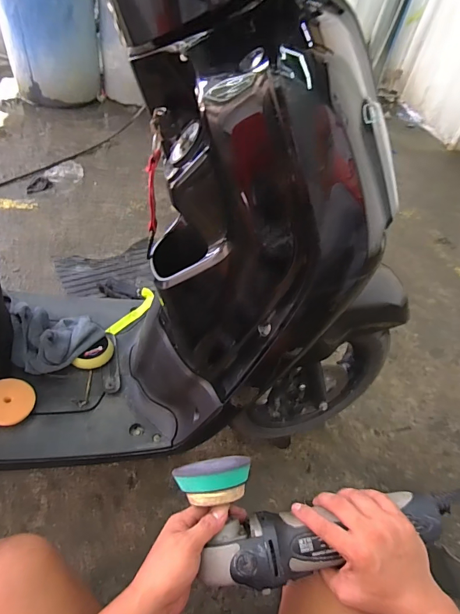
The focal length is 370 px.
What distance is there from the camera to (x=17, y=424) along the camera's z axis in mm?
610

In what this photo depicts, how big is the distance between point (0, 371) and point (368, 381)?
84.7 centimetres

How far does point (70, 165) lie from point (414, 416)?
75.29 inches

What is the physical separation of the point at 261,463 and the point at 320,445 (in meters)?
0.194

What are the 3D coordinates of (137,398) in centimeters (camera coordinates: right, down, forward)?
(-18.7, 18.5, 70.7)

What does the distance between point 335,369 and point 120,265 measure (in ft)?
3.029

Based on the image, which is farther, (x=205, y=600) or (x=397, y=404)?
(x=397, y=404)

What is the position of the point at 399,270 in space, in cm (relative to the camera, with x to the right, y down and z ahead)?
(67.9, -13.6, 157.9)

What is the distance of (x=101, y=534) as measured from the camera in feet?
2.507

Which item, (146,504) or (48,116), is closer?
(146,504)

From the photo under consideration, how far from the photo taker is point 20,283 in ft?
4.200

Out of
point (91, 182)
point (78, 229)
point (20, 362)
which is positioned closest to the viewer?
point (20, 362)

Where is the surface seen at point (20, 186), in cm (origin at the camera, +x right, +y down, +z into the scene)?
(-101.0, -56.9, 174.4)

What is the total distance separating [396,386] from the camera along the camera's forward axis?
122.5cm

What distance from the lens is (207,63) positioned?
39.4cm

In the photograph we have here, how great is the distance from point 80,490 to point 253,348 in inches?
25.06

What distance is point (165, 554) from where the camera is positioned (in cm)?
35.7

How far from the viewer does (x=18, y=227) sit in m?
1.484

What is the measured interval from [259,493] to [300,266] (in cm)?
70.5

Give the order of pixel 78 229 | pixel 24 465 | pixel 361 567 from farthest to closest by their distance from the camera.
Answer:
pixel 78 229 → pixel 24 465 → pixel 361 567

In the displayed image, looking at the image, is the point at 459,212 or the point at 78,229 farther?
the point at 459,212

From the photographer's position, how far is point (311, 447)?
3.341ft

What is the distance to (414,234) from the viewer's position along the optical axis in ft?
5.468
